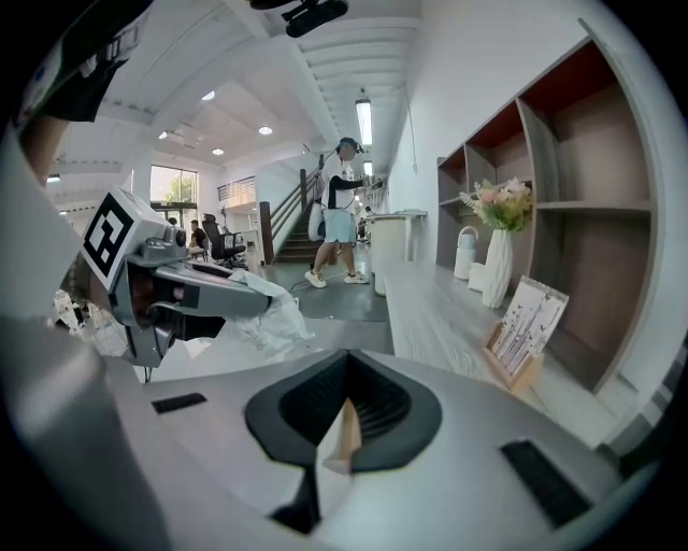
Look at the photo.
1. From where this photo was taken, how far away is the spot at (367,324), in cm?
113.3cm, roughly.
2. From where this photo was taken, how far away is the spot at (440,269), in cm?
75.7cm, roughly.
3. From where this photo was taken, how far away is the spot at (201,287), in cm?
9.9cm, roughly.
4. From where this photo was taken, how far away is the spot at (339,132), in cm?
260.2cm, roughly.
5. From where this photo was taken, how far away is the spot at (439,352), in cm?
24.3cm, roughly.
6. From where this photo was taken, how far away is the spot at (398,156), in cm?
246.0cm, roughly.
7. Looking at this photo, what's the depth of the spot at (383,133), in cm?
The camera is 259.6cm from the spot at (383,133).
8. How far does the spot at (339,132) sit from the spot at (439,352), in cm?
Roughly 370.6cm in a straight line.
